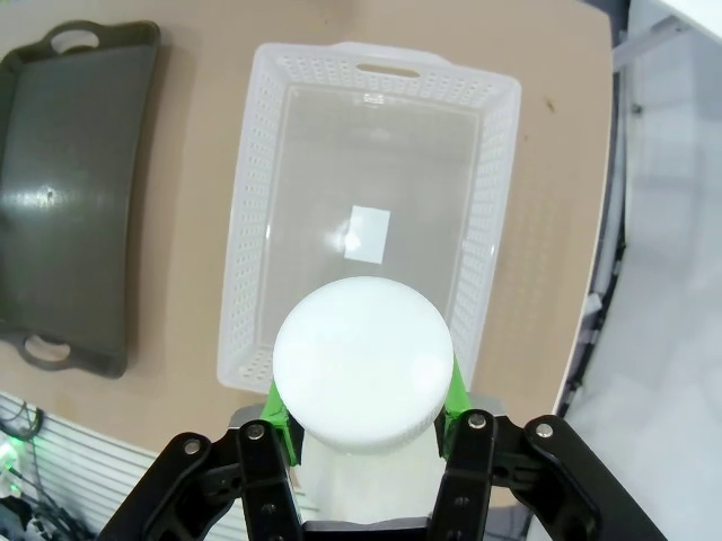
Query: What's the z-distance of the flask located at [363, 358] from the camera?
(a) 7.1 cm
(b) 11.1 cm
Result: b
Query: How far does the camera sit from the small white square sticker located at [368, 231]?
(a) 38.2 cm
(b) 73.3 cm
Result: a
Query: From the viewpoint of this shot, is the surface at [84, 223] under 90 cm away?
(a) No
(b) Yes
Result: b
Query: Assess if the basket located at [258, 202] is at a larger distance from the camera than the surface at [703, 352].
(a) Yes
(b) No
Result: b
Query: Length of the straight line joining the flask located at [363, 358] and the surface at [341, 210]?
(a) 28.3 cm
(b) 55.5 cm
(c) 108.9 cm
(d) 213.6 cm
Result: a
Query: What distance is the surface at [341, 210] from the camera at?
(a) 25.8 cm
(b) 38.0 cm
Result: b
